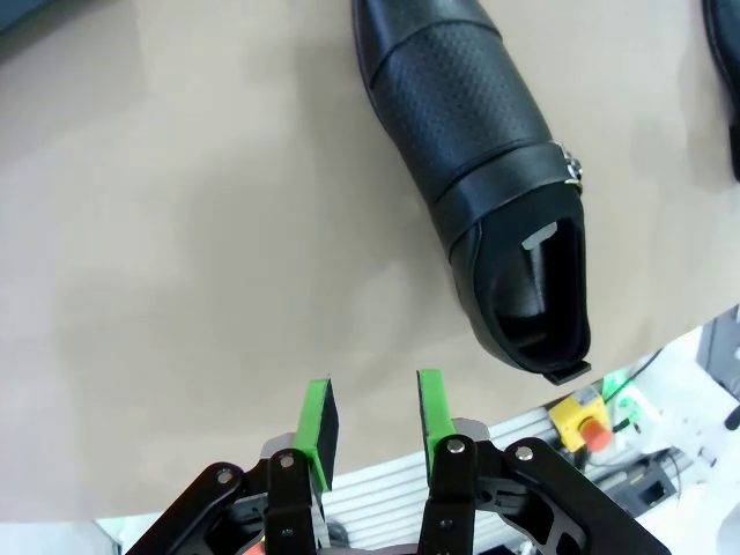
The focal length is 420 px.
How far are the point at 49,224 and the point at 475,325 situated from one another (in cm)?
28.0

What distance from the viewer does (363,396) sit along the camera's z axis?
0.318 m

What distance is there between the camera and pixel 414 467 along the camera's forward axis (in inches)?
22.05

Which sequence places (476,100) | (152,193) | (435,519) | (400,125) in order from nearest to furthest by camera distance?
(435,519), (476,100), (400,125), (152,193)

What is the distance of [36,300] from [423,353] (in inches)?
11.63

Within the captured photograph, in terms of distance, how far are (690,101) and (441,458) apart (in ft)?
1.255

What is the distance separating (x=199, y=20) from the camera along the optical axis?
0.194 metres

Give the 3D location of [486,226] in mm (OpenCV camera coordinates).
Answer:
(52, -27, 186)

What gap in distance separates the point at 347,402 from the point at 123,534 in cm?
48.7

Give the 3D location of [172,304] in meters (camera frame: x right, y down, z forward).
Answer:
(-0.133, 0.014, 0.259)

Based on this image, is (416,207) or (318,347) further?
(318,347)

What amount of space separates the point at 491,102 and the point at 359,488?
54.0cm

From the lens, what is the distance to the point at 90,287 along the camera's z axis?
0.792 feet

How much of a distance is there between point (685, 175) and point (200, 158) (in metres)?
0.397

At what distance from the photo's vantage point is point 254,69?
21.4cm

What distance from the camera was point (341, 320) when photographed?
0.288 m

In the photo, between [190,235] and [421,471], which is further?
[421,471]

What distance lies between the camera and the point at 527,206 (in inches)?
7.03

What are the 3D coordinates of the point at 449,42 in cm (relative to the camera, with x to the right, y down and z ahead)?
(3.9, -12.1, 18.3)

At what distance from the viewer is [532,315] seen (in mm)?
243

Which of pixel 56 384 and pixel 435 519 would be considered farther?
pixel 56 384

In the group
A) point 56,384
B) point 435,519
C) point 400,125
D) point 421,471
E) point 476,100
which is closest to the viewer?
point 435,519

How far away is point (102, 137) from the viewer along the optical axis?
0.207m
